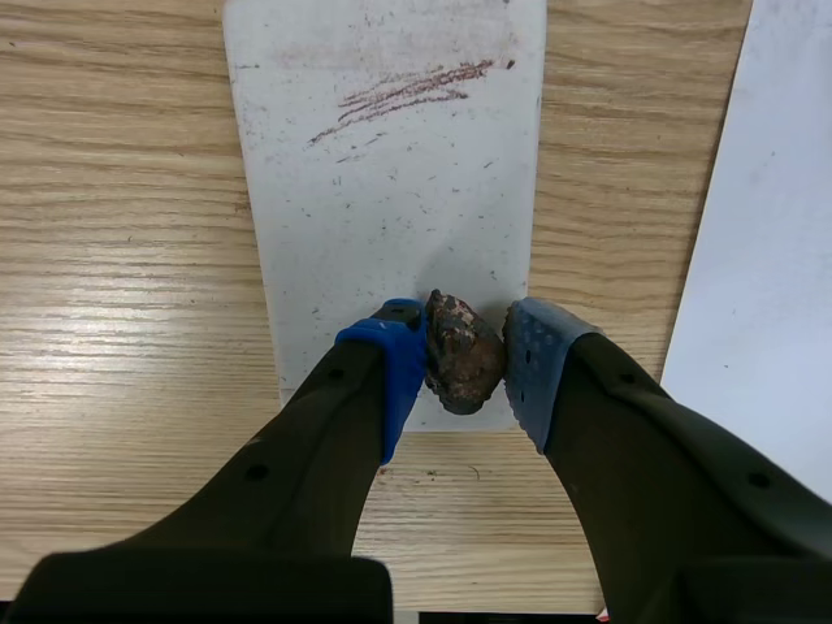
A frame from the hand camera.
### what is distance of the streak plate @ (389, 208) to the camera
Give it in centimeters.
10.8 cm

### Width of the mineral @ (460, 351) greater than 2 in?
no

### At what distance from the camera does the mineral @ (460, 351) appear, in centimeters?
13.3 cm

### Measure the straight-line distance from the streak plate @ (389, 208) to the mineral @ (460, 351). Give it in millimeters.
44 mm

